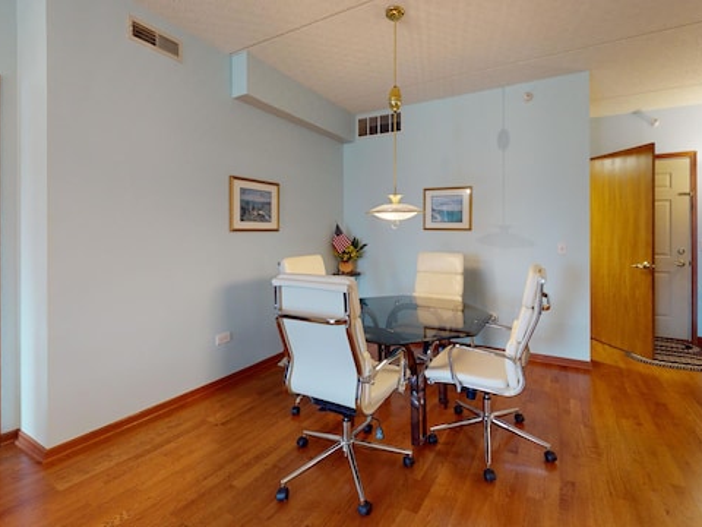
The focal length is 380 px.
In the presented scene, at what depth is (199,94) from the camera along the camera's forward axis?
3181 millimetres

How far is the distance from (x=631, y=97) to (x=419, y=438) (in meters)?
4.22

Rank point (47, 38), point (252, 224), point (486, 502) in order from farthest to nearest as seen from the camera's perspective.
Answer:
point (252, 224), point (47, 38), point (486, 502)

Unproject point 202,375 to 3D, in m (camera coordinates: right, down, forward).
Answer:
(-1.18, 0.91, 3.24)

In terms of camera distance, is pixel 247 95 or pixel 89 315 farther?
pixel 247 95

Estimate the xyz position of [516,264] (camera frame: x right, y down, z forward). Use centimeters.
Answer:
(176, 1, 379)

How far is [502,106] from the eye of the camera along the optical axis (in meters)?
3.81

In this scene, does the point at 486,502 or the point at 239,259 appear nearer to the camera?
the point at 486,502

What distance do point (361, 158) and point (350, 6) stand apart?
2.29 m

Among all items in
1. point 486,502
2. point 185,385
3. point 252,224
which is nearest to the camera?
point 486,502

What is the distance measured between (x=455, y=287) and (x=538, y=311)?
1448 mm

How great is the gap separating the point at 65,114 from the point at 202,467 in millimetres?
2190

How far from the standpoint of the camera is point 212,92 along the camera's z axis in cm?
329

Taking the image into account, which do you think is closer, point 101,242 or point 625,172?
point 101,242

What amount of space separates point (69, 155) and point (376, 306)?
2.17 meters

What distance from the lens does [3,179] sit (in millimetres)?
2504

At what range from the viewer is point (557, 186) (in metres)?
3.53

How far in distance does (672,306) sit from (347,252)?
405 centimetres

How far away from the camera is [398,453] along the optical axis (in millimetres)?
2142

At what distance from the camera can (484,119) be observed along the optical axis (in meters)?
3.92

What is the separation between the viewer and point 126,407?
8.95 feet

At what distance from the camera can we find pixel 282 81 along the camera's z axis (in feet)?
12.2

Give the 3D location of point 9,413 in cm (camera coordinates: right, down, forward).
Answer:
(-208, 92, 259)
